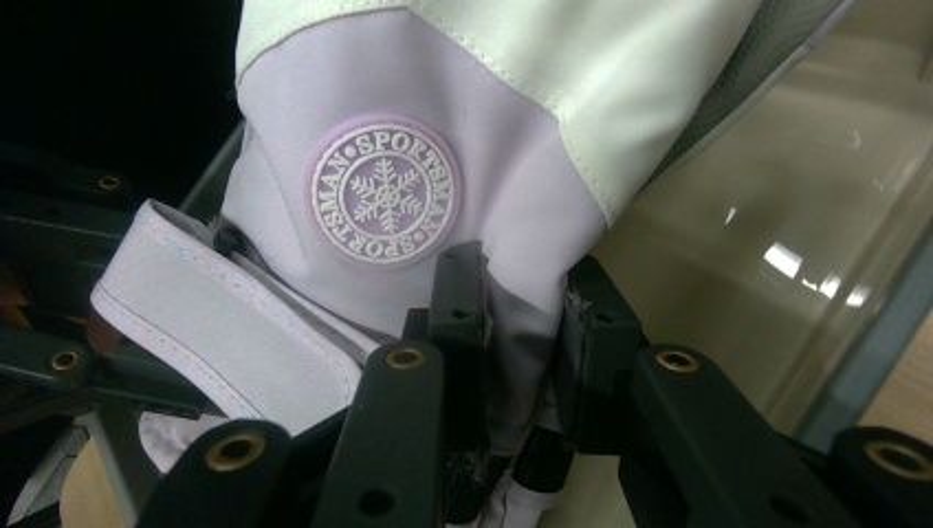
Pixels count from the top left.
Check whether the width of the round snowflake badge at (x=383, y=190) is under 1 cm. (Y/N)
N.
